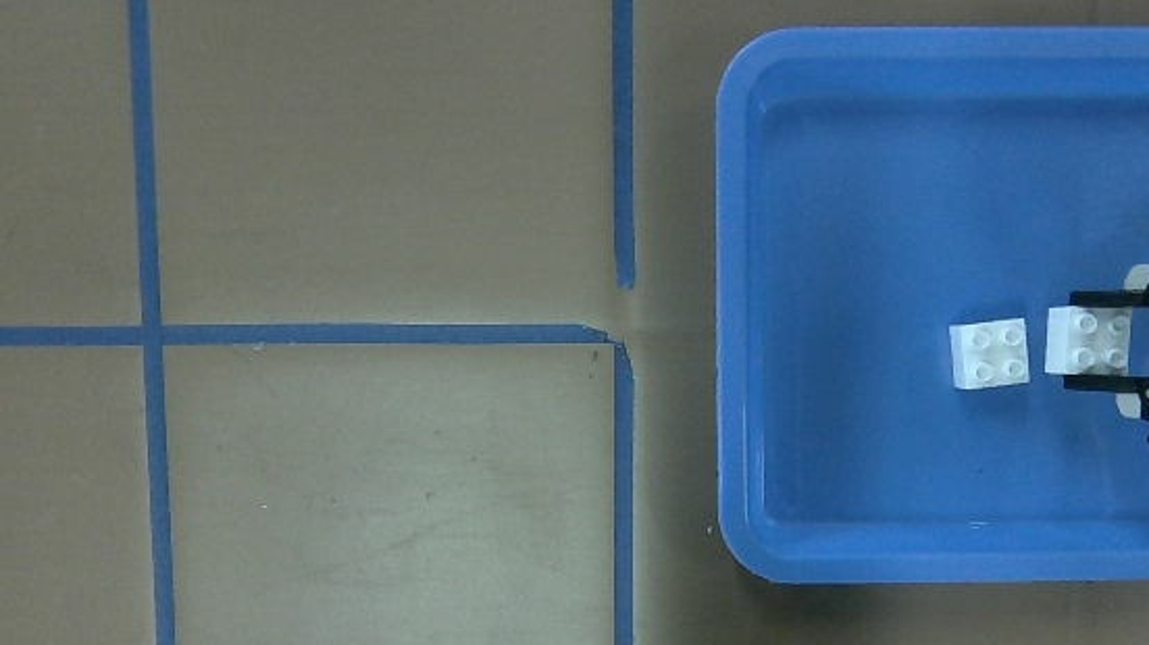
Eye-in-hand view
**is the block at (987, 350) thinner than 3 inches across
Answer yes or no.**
yes

